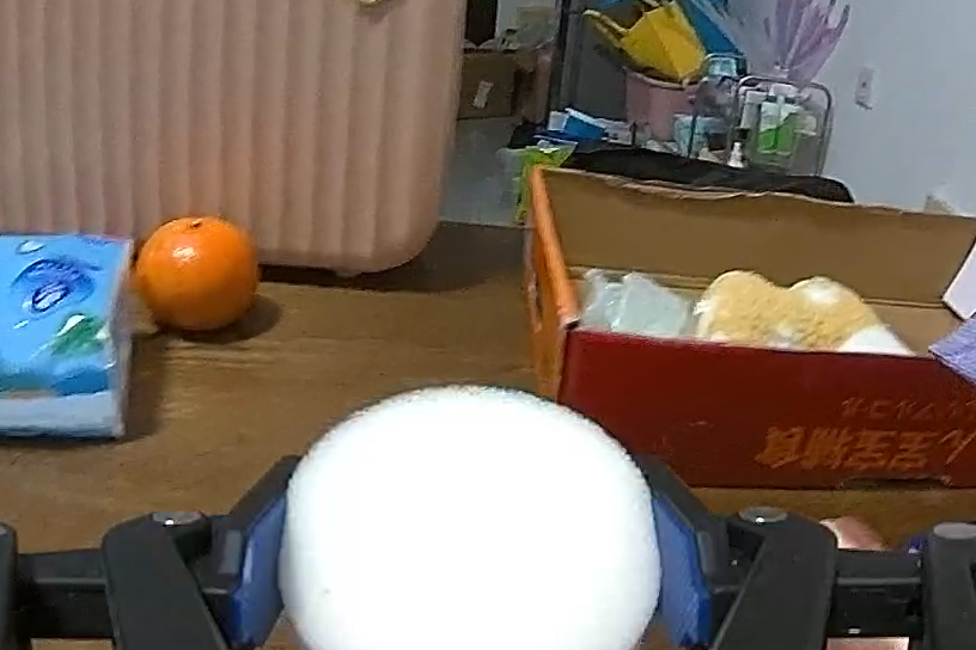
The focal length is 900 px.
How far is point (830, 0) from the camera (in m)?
2.041
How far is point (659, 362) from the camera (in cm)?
33.3
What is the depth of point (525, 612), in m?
0.102
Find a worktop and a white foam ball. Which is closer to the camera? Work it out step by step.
Worktop: pixel (360, 332), depth ≈ 46.8 cm
White foam ball: pixel (468, 547), depth ≈ 10.7 cm
Depths: 10.7 < 46.8
Answer: white foam ball
